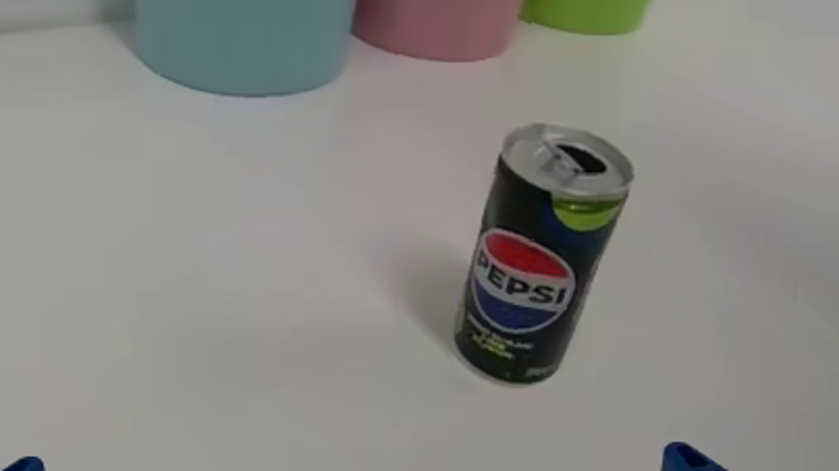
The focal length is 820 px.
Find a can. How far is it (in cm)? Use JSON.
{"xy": [551, 210], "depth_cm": 30.6}
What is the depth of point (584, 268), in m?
0.323
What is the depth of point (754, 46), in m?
0.734
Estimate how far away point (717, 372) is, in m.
0.378
